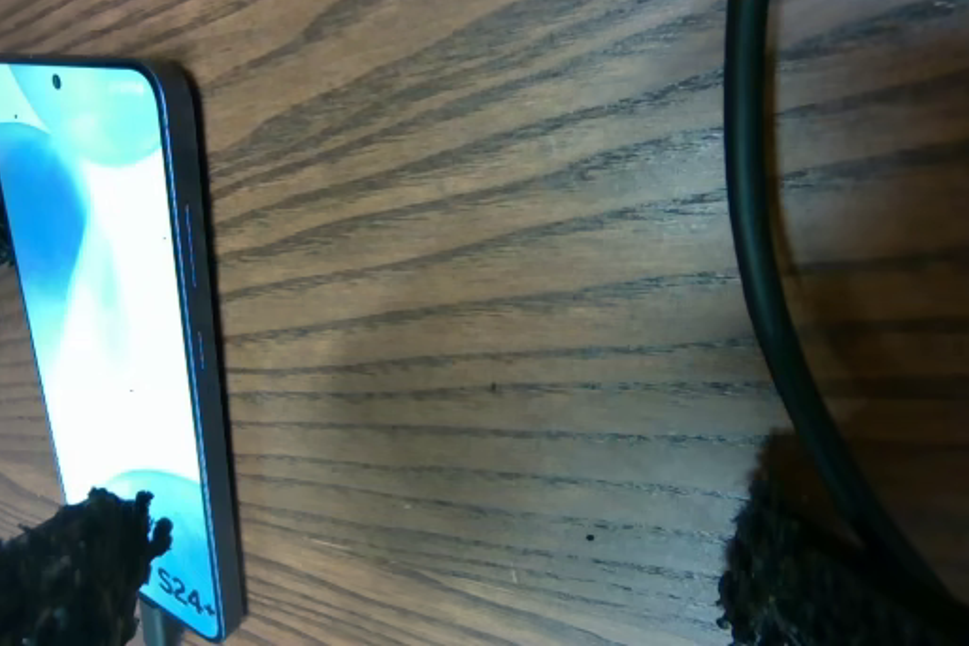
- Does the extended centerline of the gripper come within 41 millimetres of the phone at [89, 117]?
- no
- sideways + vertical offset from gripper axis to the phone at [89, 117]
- 8.0 centimetres to the left, 5.3 centimetres up
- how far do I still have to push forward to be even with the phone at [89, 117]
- 6.8 centimetres
